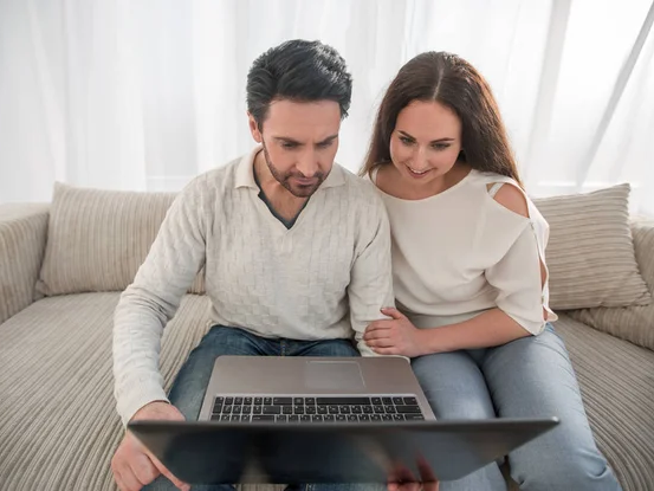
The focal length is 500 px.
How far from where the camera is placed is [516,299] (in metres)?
1.14

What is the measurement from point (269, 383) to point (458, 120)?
67cm

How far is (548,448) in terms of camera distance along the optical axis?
0.91 meters

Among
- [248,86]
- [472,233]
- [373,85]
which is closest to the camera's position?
[248,86]

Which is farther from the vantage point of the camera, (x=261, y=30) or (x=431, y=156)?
(x=261, y=30)

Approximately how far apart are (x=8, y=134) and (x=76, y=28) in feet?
1.58

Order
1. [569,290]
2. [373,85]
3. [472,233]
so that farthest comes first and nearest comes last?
[373,85] > [569,290] > [472,233]

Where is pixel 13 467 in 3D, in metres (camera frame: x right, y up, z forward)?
(-0.59, -0.42, 0.93)

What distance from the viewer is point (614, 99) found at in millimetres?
1929

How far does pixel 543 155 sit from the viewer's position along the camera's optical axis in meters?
2.02

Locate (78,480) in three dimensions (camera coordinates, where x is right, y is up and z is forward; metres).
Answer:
(-0.46, -0.43, 0.91)

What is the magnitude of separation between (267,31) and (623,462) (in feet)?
5.36

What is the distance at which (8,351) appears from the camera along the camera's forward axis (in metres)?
1.29

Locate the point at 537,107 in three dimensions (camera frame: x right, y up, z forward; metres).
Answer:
(0.83, 0.54, 1.95)

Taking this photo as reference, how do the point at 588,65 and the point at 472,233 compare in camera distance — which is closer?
the point at 472,233

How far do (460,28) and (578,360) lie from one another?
123cm

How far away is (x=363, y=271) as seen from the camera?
111cm

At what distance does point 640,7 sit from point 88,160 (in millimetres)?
2127

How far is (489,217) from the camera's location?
1137mm

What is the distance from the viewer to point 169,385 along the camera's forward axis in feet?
3.80

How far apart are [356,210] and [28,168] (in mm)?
1450

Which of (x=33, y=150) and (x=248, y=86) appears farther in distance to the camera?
(x=33, y=150)

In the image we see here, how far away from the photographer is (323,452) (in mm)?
610
